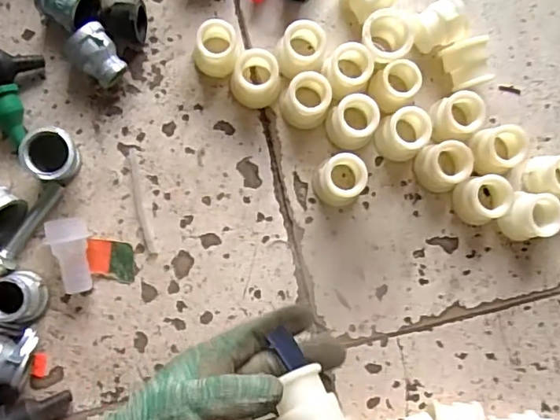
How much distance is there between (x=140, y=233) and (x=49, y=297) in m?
0.089

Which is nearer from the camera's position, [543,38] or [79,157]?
[79,157]

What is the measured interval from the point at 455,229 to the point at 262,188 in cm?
17.5

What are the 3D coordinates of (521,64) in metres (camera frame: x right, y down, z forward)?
(0.225, -0.135, 0.502)

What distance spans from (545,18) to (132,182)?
40.9 centimetres

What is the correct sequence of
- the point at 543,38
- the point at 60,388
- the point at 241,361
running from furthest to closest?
the point at 543,38 → the point at 60,388 → the point at 241,361

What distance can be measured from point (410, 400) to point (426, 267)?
0.116 metres

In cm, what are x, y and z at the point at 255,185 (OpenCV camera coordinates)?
(-2.1, -2.1, 46.7)

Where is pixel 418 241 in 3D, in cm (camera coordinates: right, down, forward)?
(12.3, 2.7, 47.6)

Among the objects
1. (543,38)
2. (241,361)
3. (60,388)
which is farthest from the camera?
(543,38)

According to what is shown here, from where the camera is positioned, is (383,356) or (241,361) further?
(383,356)

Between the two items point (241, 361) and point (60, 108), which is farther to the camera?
point (60, 108)

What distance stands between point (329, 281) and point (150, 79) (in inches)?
9.23

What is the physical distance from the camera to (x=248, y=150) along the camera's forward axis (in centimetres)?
47.0

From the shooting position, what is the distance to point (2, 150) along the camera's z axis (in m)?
0.448

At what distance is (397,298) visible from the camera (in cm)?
46.9

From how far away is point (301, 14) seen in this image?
48.9cm

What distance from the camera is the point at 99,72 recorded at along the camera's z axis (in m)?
0.439

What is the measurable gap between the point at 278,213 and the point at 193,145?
0.306 ft

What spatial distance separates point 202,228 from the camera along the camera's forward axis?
1.508 feet

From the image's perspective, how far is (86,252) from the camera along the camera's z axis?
0.442 m

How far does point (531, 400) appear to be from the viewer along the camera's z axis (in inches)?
18.51

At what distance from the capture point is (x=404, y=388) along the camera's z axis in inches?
18.12
